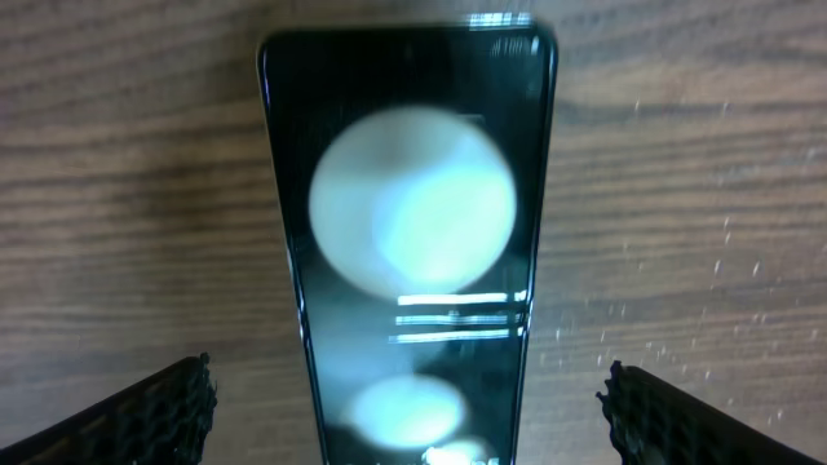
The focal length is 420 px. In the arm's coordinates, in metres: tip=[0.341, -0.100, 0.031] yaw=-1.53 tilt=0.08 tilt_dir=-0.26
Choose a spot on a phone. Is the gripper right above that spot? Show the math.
Phone: at (415, 221)
Spot straight below the gripper: (409, 300)
Gap right in the image ~ 0.002 m
Gap up in the image ~ 0.025 m
Image right, in the arm's axes = (cos(yaw), sin(yaw)) = (cos(-1.53), sin(-1.53)) = (0.041, -0.999)
Image up, in the arm's axes = (-sin(yaw), cos(yaw)) = (0.999, 0.041)
Move = gap right * image right + gap up * image up = 0.002 * (0.041, -0.999) + 0.025 * (0.999, 0.041) = (0.025, -0.001) m
Goal = tip + move = (0.341, -0.100) + (0.025, -0.001) = (0.366, -0.101) m
Length of the move = sqrt(0.025**2 + (-0.001)**2) = 0.025 m
Lined up (within 0.02 m)? 0.025 >= 0.02, so no
